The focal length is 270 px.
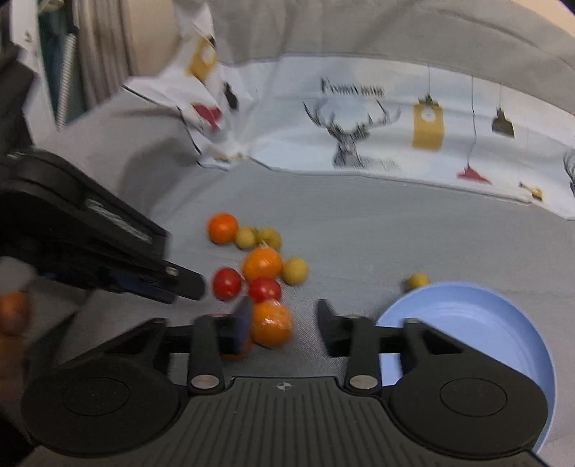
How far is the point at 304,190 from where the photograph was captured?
0.400 m

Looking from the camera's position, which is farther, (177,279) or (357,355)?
(177,279)

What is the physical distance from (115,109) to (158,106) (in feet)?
0.231

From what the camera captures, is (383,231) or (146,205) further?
(146,205)

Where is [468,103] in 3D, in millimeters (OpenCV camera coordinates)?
(367, -274, 393)

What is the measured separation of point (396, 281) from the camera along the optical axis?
0.269 m

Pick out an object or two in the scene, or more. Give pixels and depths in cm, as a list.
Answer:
- blue plate [467, 309]: 21.7 cm
- grey cloth [359, 230]: 32.9 cm
- lone yellow-green fruit [417, 280]: 24.6 cm
- orange [271, 322]: 20.7 cm
- white printed cloth [359, 126]: 47.6 cm

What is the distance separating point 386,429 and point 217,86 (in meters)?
0.534

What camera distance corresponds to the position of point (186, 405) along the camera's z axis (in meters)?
0.049

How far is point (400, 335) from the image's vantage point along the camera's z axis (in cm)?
8.4

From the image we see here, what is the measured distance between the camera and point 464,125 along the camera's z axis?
408mm

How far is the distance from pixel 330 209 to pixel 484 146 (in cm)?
36.9

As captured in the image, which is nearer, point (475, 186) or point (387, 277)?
point (387, 277)

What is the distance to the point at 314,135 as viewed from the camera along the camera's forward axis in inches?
19.88

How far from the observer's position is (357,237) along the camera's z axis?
0.320 m

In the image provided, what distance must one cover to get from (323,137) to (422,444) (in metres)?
0.526

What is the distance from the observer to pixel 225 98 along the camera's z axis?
470 mm

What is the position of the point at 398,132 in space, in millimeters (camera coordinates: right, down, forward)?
(219, -210, 455)
